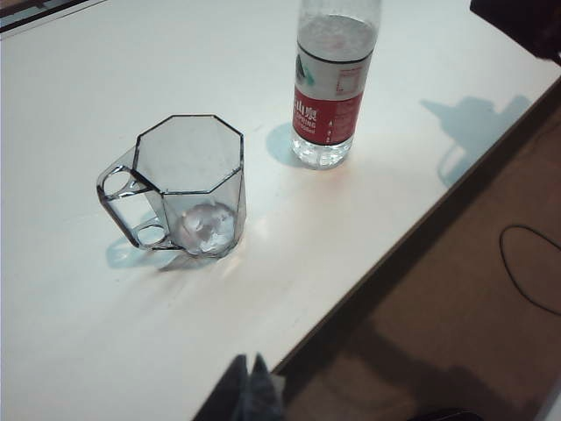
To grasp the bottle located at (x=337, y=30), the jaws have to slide right.
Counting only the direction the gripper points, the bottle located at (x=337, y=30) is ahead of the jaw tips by 27.0 cm.
